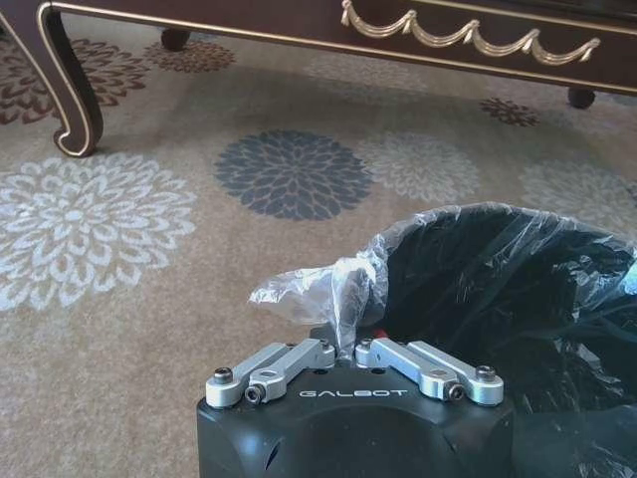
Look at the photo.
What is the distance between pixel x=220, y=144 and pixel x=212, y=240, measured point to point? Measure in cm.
Roughly 34.5cm
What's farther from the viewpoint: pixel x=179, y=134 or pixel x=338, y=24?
Pixel x=179, y=134
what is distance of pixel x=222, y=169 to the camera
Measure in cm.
Roughly 92.3cm
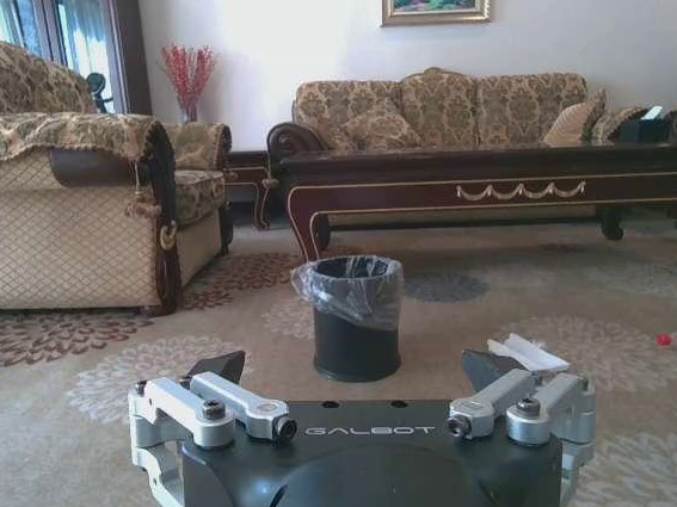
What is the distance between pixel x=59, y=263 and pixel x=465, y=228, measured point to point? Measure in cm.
Roughly 217.7cm
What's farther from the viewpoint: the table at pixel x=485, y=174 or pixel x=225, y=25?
Pixel x=225, y=25
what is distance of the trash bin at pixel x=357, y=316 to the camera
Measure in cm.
Roughly 109.0cm
